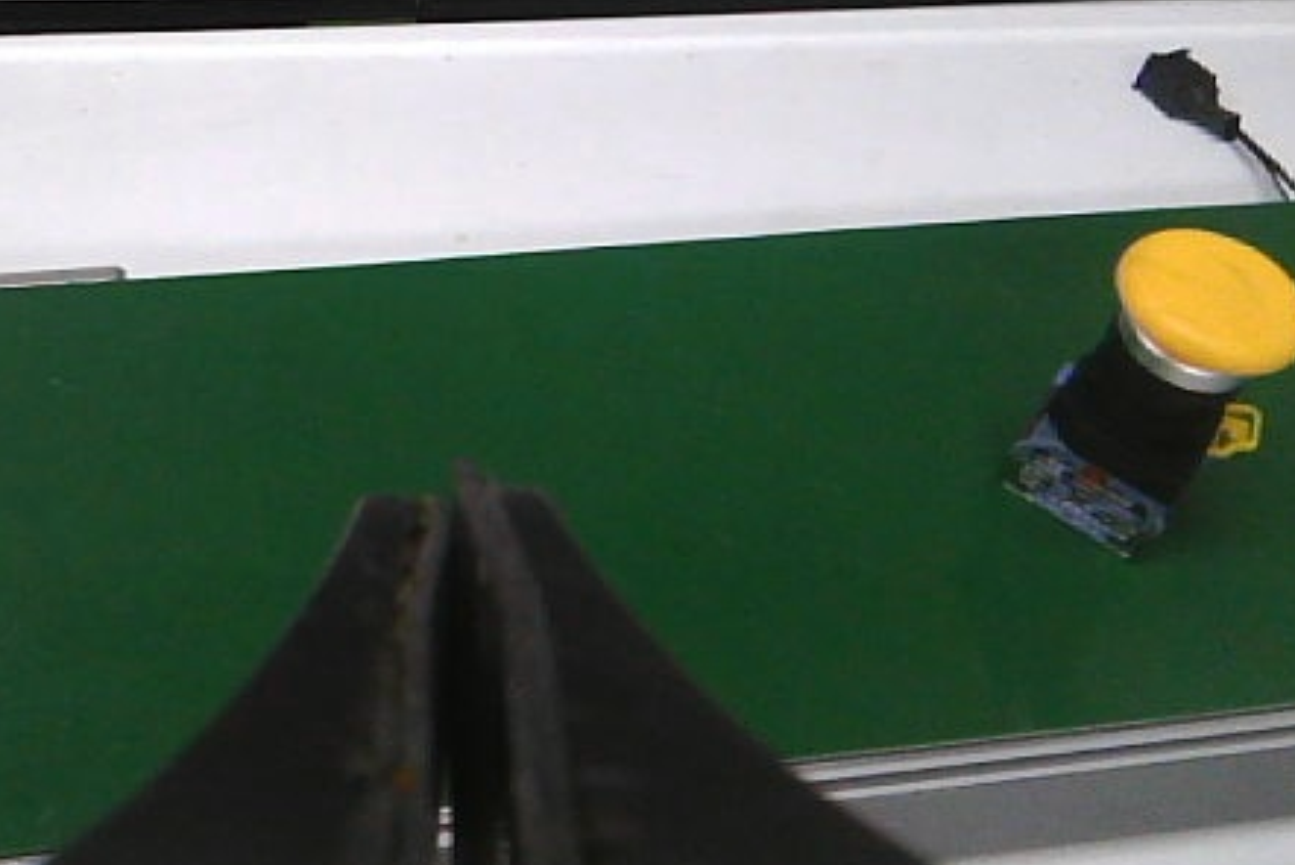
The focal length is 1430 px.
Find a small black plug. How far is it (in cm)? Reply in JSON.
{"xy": [1173, 80], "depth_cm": 55.5}
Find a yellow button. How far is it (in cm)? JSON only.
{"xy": [1205, 294], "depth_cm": 30.9}
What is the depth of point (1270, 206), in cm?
42.5
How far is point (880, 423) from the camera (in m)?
0.36
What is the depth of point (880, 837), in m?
0.07
